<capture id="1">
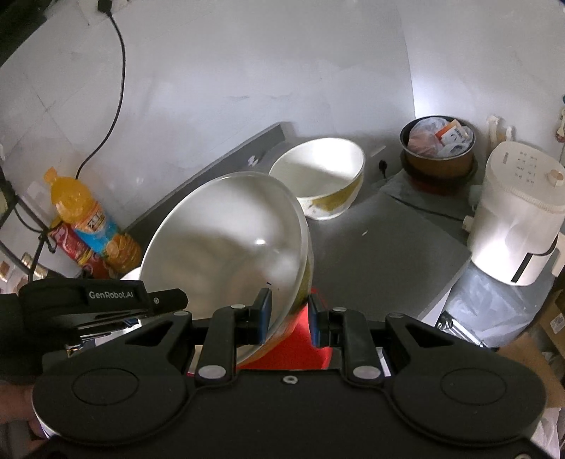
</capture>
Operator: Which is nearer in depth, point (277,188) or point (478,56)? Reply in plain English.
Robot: That's point (277,188).
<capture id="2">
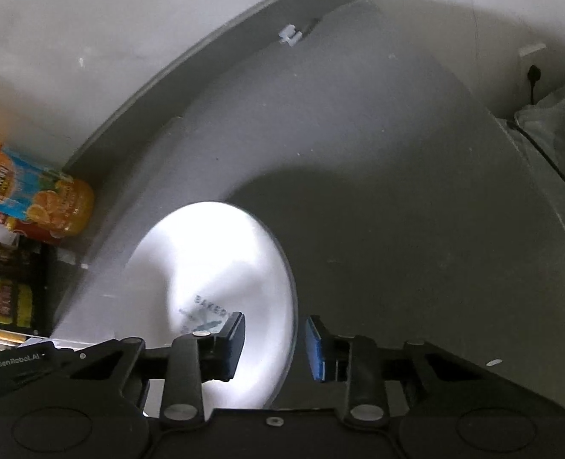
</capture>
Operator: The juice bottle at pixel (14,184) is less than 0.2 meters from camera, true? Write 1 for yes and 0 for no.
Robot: 0
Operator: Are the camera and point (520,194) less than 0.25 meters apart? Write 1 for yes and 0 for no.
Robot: 1
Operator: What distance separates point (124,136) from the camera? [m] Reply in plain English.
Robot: Approximately 0.346 meters.
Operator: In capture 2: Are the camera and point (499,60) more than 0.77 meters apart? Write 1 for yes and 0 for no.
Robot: 0
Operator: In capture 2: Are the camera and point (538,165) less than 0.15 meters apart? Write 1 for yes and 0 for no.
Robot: 0
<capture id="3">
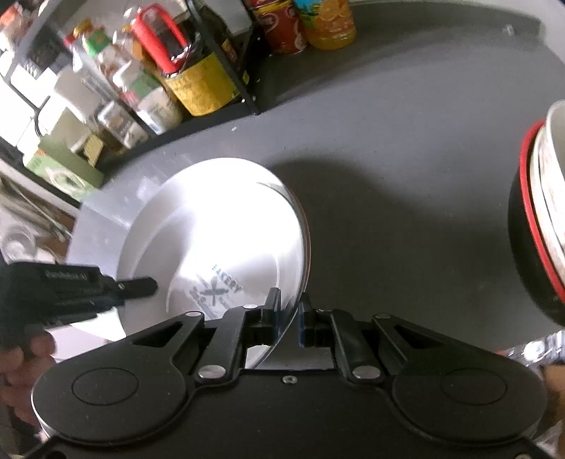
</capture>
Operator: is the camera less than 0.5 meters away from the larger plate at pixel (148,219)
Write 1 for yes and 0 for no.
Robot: 1
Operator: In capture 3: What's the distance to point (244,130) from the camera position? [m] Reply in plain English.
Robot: 0.305 meters.
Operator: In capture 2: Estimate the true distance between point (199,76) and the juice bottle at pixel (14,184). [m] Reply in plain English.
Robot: Looks like 0.252 meters.
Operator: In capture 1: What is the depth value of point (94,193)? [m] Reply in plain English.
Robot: I'd say 0.433 meters.
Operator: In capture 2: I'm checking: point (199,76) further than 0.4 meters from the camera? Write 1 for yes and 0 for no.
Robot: 0
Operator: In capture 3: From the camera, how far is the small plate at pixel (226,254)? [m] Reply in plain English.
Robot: I'd estimate 0.203 meters.
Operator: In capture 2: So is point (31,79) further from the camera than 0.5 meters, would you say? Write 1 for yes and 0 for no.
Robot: 0
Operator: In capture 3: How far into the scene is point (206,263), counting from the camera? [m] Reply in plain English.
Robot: I'd estimate 0.209 meters.
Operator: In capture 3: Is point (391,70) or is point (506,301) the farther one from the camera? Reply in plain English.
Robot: I'd go with point (391,70).
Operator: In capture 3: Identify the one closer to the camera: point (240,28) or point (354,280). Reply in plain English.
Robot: Looks like point (354,280).
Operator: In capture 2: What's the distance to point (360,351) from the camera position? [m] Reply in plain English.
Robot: Roughly 0.085 meters from the viewpoint.
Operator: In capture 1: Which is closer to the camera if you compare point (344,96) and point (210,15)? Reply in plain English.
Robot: It's point (210,15).
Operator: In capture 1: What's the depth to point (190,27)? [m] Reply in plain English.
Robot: It's 0.364 meters away.
